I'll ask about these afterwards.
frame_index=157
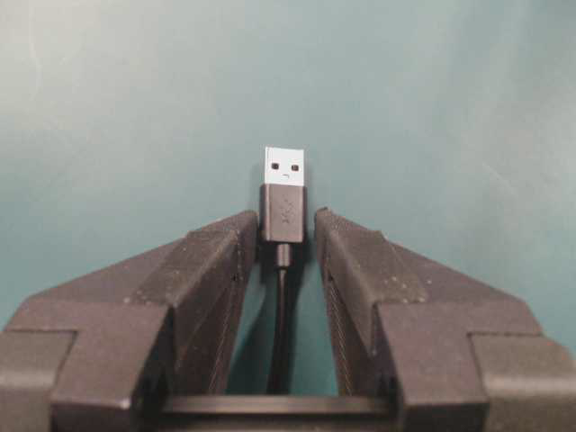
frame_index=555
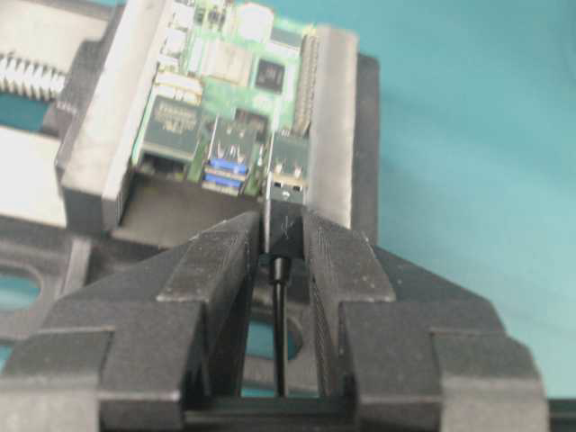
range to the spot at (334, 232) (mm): 134
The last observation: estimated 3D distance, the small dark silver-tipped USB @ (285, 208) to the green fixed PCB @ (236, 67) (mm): 65
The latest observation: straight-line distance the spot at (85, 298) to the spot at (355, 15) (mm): 271
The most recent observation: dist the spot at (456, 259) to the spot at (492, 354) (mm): 194
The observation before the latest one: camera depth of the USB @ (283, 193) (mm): 163
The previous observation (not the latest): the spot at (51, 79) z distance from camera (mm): 154
